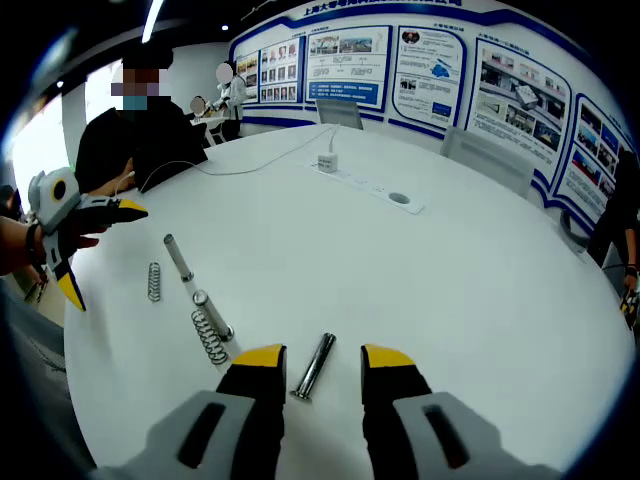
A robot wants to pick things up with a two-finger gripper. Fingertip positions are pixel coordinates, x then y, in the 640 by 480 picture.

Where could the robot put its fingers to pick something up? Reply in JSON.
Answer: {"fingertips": [[176, 277], [180, 244]]}

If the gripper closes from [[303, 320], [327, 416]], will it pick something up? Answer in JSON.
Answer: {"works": false, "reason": "slips"}

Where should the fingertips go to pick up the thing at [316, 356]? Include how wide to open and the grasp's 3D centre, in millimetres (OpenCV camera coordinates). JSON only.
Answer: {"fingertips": [[296, 359], [335, 373]], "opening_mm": 32, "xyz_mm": [-6, 92, 143]}

